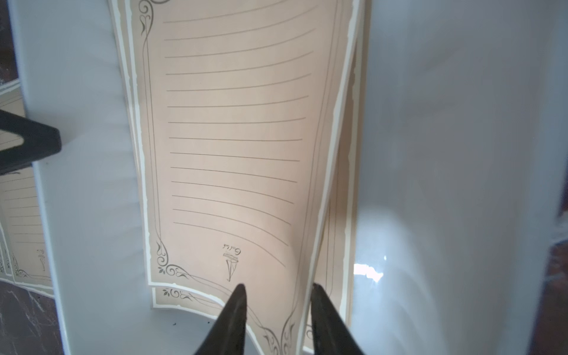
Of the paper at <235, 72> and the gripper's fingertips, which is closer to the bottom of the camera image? the gripper's fingertips
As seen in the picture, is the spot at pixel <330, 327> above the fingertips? no
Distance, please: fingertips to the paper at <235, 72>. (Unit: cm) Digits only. 13.4
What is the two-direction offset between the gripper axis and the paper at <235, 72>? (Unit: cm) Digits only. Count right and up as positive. -3.2, 8.8
